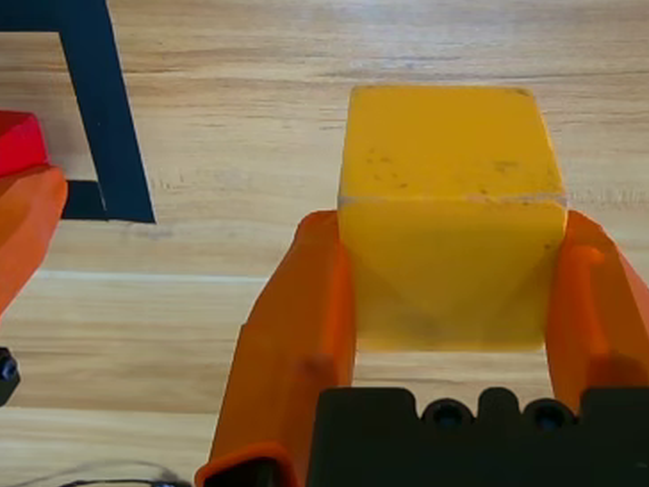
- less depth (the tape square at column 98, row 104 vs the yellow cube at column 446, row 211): yellow cube
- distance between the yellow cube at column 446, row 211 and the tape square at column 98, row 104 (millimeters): 190
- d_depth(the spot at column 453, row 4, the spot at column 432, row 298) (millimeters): 93
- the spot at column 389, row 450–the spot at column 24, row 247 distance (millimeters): 193
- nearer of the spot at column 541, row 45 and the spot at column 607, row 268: spot at column 607, row 268
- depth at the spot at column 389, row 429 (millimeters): 79
